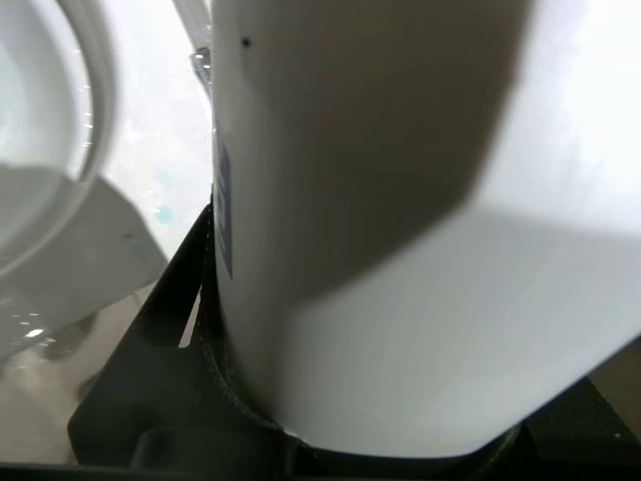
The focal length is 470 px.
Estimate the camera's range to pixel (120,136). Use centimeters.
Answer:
33.8
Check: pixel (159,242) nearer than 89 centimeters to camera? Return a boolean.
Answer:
True
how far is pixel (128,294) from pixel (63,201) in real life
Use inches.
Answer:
3.5
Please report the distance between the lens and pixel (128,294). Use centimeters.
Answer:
35.6
